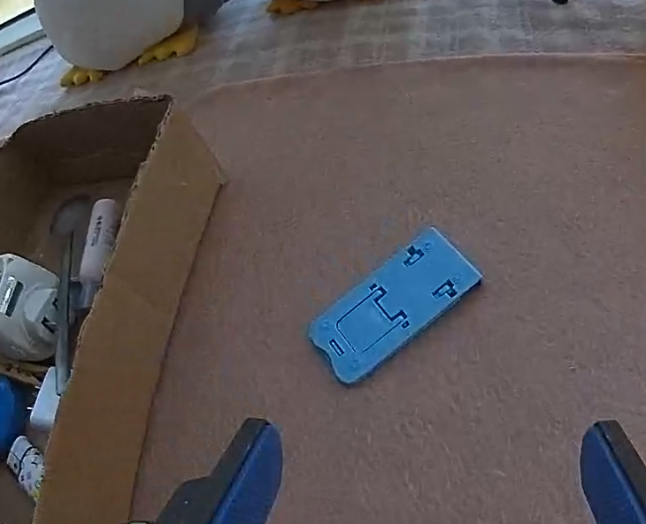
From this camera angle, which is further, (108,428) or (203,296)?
(203,296)

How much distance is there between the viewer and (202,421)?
0.248 metres

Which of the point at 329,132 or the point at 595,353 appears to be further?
the point at 329,132

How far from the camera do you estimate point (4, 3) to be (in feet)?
1.861

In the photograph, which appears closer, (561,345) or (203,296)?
(561,345)

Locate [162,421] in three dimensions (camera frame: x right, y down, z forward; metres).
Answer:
(-0.082, 0.077, 0.254)

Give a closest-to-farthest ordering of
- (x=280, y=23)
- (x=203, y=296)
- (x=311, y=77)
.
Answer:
(x=203, y=296) → (x=311, y=77) → (x=280, y=23)

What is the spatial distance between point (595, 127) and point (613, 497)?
9.29 inches

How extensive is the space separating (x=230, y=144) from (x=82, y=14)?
0.674ft

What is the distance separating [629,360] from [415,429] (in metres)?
0.095

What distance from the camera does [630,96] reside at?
0.265m

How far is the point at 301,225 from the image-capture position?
28.6 centimetres

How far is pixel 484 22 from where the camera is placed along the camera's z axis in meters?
0.332

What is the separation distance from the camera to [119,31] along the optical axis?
15.91 inches

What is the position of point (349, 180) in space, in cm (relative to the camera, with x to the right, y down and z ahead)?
(1.3, -4.4, 29.2)

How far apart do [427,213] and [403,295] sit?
0.049 m

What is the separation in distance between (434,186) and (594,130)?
94 mm

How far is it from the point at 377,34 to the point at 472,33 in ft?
0.218

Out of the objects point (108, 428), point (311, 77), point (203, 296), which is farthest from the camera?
point (311, 77)

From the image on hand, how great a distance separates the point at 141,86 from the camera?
41.5 centimetres

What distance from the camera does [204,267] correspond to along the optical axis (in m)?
0.293

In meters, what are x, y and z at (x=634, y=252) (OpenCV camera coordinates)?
(0.141, -0.006, 0.221)

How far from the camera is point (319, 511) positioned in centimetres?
21.0
